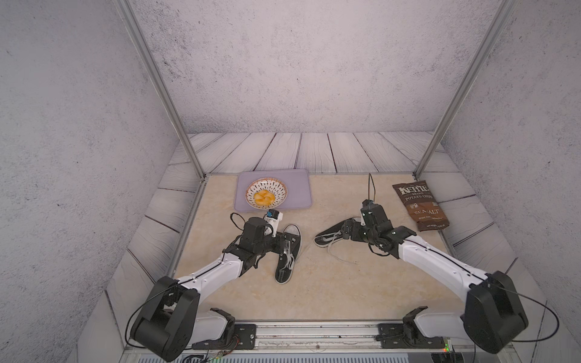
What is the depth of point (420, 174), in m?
1.243
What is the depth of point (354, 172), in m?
1.263
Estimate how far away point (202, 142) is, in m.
1.121
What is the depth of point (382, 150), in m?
1.153
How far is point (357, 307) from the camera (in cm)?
81.1
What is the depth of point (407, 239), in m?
0.590
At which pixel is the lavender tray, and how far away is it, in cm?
(257, 190), 114.5 cm
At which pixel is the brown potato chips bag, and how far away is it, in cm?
(417, 196), 109.7 cm
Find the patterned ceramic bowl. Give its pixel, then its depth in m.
(265, 193), 1.104 m
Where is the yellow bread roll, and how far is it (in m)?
(264, 197), 1.081 m
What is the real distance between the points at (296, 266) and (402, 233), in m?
0.451
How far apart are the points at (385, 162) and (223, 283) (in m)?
0.998
